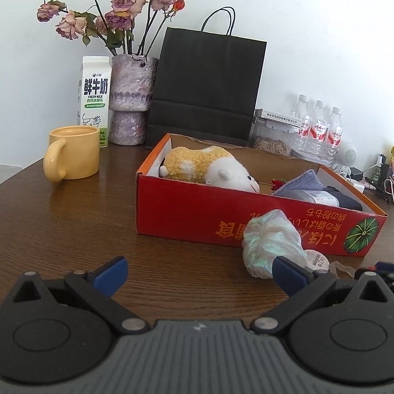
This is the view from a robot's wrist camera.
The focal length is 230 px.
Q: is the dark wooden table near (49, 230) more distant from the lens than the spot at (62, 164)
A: no
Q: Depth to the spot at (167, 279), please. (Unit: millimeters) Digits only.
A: 193
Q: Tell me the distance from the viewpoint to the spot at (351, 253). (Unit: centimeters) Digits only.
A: 25.7
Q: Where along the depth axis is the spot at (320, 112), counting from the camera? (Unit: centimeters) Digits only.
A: 58.8
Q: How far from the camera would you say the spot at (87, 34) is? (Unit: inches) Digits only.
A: 15.3
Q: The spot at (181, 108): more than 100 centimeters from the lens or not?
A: no
